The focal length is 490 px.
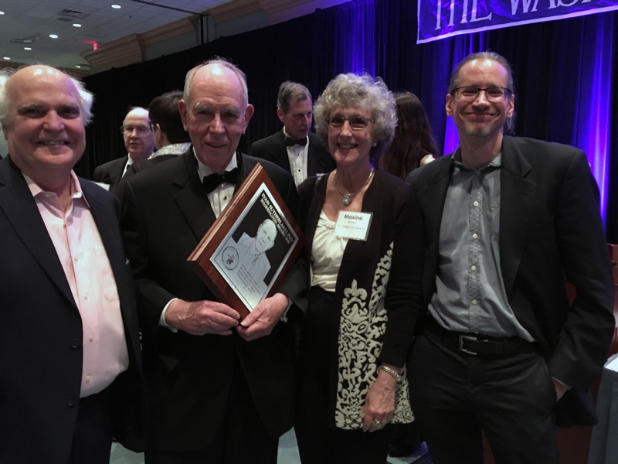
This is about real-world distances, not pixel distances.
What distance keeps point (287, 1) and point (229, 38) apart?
1371 mm

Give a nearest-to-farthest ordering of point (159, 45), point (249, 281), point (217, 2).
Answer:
point (249, 281) → point (217, 2) → point (159, 45)

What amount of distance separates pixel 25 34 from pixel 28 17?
4.70 feet

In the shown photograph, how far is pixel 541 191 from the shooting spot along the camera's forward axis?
4.90 ft

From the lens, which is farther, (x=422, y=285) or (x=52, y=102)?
(x=422, y=285)

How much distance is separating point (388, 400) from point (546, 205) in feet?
2.56

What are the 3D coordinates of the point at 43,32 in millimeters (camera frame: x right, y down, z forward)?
(-5431, -4071, 9977)

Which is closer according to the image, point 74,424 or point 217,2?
point 74,424

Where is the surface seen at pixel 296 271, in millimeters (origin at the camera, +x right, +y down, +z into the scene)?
(-41, 128, 1573)

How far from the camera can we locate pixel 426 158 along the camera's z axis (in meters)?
2.58

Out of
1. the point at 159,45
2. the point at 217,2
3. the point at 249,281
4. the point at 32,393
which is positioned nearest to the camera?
the point at 32,393

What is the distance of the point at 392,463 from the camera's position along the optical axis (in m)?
2.62

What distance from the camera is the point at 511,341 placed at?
5.00 ft

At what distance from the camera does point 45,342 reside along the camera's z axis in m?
1.17

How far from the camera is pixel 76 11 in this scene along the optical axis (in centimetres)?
852

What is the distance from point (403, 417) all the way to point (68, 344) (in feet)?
3.46

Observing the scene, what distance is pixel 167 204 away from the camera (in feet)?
4.75

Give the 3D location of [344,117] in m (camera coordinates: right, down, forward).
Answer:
(0.12, -0.38, 1.61)

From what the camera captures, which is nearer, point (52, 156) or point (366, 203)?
point (52, 156)

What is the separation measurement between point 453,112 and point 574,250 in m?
0.58

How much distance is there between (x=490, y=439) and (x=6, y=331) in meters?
1.44

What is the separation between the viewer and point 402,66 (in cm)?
573

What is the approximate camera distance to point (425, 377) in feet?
5.31
